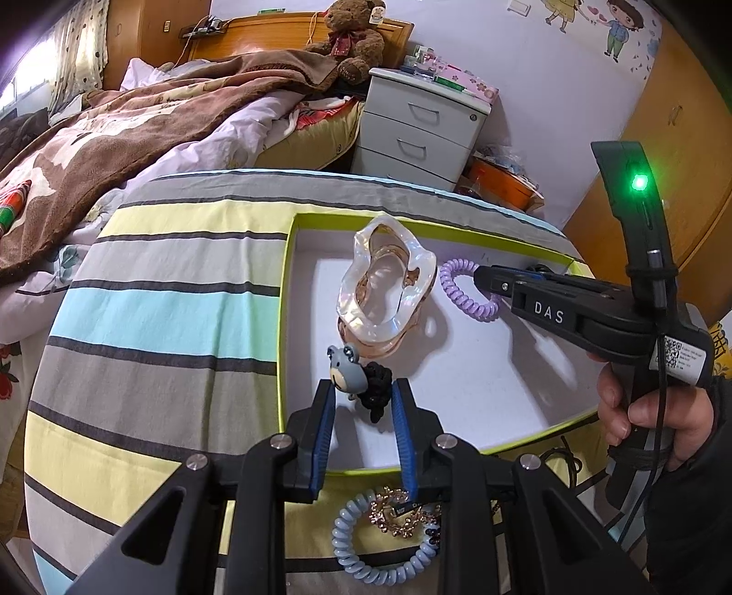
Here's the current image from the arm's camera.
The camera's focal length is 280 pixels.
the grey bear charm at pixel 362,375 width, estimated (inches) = 0.5
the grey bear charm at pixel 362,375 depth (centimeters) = 11.5
